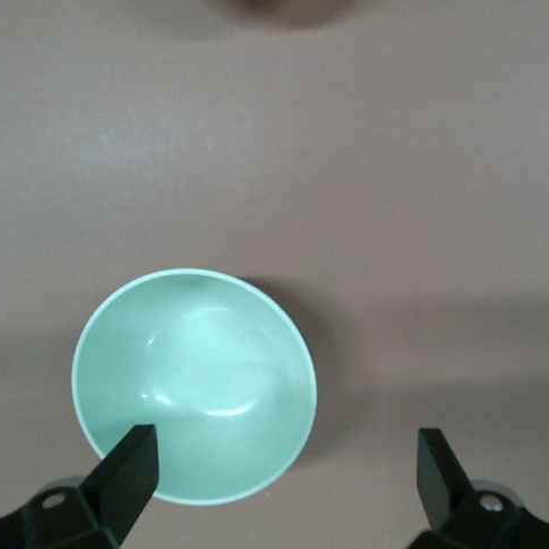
Is the fingertip distance to the green bowl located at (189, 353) shorter than 30 cm? Reply YES or NO.
=> YES
